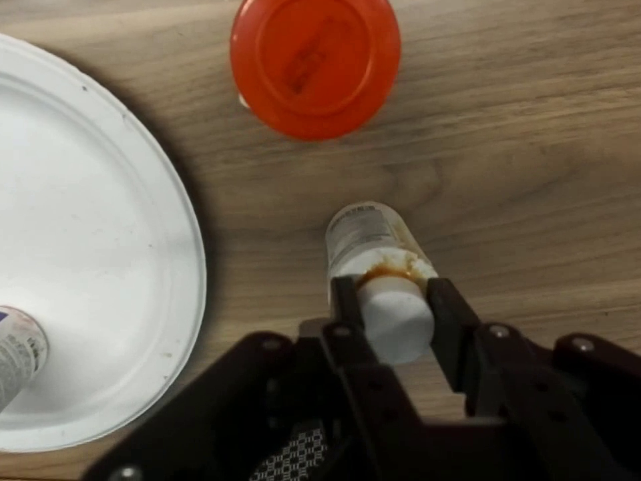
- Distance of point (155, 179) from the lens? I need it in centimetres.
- 21.9 cm
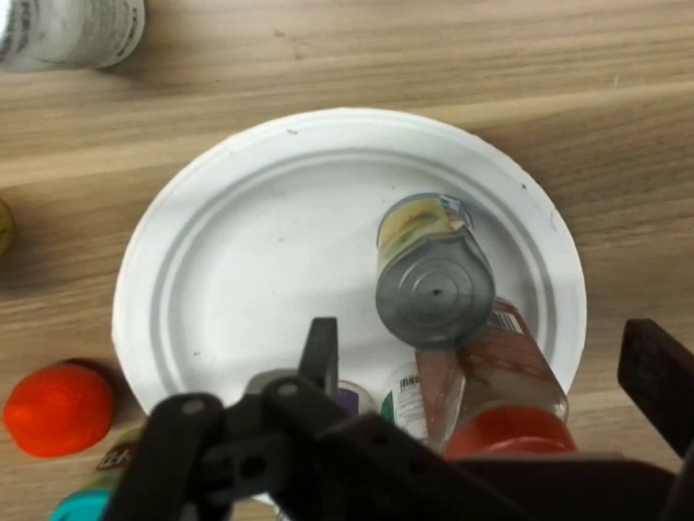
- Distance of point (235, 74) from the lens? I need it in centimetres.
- 22.5 cm
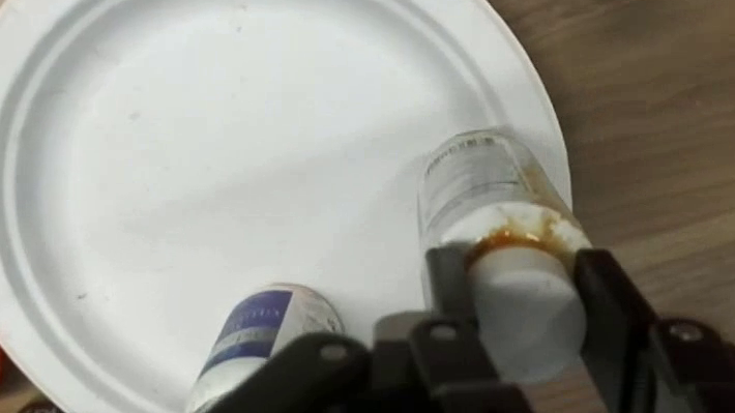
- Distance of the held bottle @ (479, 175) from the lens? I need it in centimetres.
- 19.9 cm
